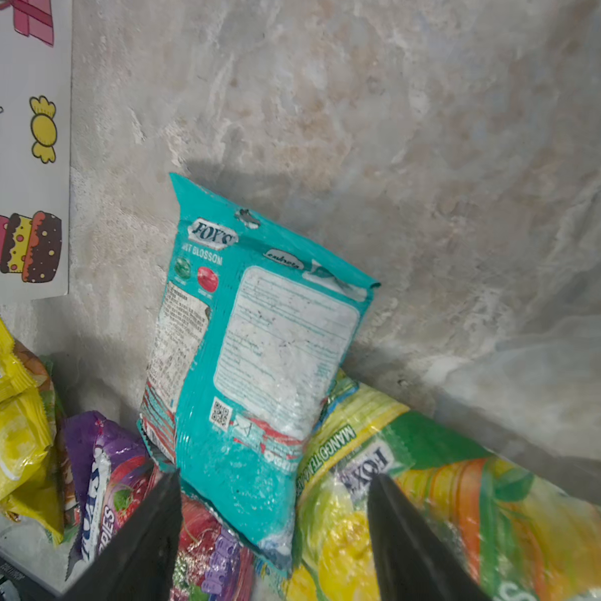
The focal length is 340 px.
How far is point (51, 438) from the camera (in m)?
0.210
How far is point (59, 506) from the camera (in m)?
0.260
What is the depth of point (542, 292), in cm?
12.9
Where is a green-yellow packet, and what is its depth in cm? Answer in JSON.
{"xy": [444, 494], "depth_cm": 12.0}
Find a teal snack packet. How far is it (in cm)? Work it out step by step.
Location: (257, 339)
Endpoints: (190, 488), (276, 224)
Size in the image = sqrt((276 - 190)^2 + (488 - 224)^2) = 278 px
Physical size ≈ 13.5 cm
Distance from the camera = focal length * physical size / size in the image = 340 * 13.5 / 278 = 16.5 cm
